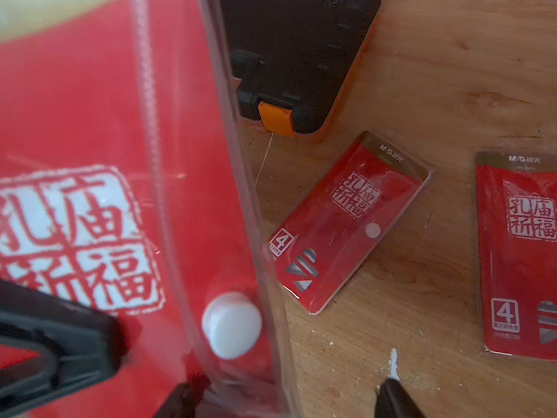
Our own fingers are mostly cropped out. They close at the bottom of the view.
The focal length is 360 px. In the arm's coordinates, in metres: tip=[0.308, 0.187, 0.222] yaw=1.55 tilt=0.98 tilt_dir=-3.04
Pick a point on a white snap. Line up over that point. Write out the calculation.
White snap: pixel (232, 325)
Going straight down, the gripper lands at: (338, 407)
Error right in the picture ~ -0.010 m
Error up in the picture ~ 0.014 m
Picture right, in the arm's axes = (cos(yaw), sin(yaw)) = (cos(1.55), sin(1.55)) = (0.021, 1.000)
Picture up, in the arm's axes = (-sin(yaw), cos(yaw)) = (-1.000, 0.021)
Move = error right * picture right + error up * picture up = -0.010 * (0.021, 1.000) + 0.014 * (-1.000, 0.021) = (-0.014, -0.010) m
Target = tip + move = (0.308, 0.187) + (-0.014, -0.010) = (0.294, 0.177) m
Length of the move = sqrt((-0.014)**2 + (-0.010)**2) = 0.017 m
Already lined up (within 0.02 m)? 0.017 < 0.02, so yes
